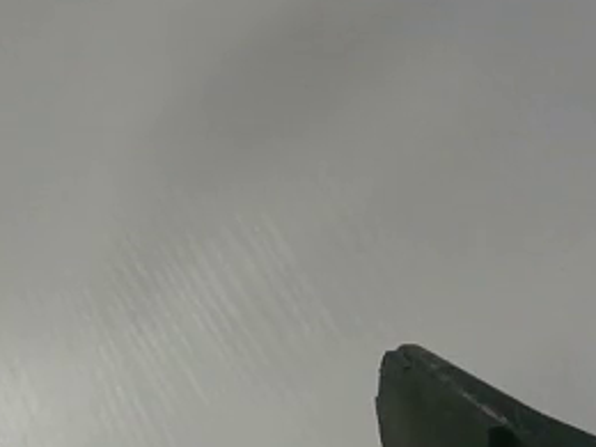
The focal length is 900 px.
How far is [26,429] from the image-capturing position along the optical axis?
27.6cm

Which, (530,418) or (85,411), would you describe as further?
(85,411)

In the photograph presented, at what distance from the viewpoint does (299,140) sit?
0.288 metres

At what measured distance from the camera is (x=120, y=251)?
287 millimetres

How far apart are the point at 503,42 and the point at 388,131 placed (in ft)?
0.142

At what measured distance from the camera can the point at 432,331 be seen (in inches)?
10.58

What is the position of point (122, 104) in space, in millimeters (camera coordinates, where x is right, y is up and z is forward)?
(-59, 40, 299)

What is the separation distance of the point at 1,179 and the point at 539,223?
172 millimetres

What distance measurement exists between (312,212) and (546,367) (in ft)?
0.261

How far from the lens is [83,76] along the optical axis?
0.996 feet

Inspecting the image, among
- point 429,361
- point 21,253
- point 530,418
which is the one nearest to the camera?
point 530,418

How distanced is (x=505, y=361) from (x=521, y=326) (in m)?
0.011

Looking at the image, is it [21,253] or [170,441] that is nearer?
[170,441]

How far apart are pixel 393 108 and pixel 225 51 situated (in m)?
0.058

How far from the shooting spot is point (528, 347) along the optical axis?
0.868ft

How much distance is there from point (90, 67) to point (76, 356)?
0.099 metres

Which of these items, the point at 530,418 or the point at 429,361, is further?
the point at 429,361

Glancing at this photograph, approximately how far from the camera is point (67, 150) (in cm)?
29.8

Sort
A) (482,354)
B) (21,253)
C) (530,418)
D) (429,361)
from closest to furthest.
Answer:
(530,418) → (429,361) → (482,354) → (21,253)

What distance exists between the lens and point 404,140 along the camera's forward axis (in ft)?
0.931

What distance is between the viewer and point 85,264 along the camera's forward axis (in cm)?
28.7

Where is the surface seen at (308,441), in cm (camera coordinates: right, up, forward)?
(0.2, -6.4, 26.5)

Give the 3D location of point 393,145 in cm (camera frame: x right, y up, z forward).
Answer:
(2.8, 2.3, 28.4)
